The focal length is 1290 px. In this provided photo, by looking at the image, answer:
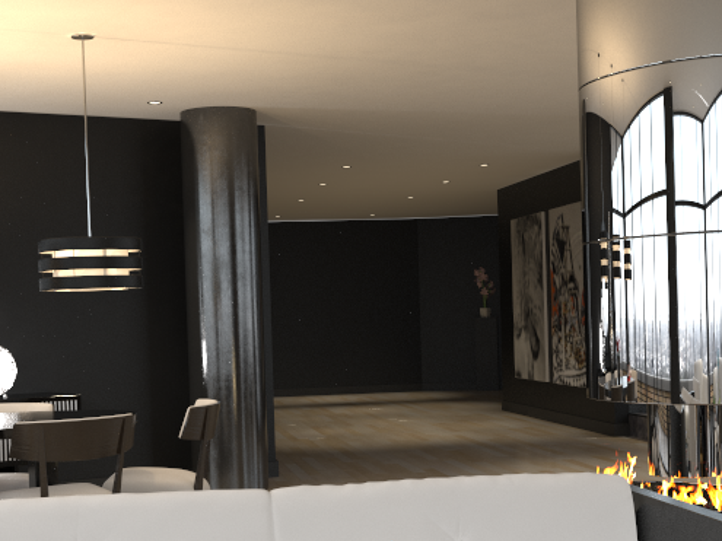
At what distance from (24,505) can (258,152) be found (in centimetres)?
699

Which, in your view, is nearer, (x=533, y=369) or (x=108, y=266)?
(x=108, y=266)

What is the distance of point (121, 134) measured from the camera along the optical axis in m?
9.39

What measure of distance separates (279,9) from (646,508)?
3714mm

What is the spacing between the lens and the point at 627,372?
467 centimetres

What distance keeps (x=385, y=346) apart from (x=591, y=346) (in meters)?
15.4

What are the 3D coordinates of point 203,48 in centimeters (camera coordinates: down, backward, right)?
(-122, -716, -87)

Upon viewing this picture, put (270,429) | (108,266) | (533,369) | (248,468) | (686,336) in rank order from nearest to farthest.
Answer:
(686,336), (108,266), (248,468), (270,429), (533,369)

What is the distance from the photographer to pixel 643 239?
460 cm

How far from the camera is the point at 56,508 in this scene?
10.4ft

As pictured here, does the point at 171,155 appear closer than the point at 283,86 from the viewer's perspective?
No

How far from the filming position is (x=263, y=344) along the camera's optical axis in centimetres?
926

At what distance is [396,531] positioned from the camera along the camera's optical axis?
3259mm

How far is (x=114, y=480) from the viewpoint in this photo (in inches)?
237

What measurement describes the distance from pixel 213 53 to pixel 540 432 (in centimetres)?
689

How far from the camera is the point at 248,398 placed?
907 cm

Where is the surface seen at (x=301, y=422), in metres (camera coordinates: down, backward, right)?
(1.79, -15.07, -0.71)

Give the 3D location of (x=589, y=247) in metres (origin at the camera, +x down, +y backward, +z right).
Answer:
(-0.08, -4.91, 0.86)

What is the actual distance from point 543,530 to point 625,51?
6.68 ft

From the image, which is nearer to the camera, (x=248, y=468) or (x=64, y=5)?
(x=64, y=5)

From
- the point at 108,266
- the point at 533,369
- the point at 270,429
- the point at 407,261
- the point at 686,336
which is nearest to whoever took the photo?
the point at 686,336

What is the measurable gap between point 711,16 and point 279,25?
2752 millimetres

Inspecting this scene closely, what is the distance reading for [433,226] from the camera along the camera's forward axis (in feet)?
67.1
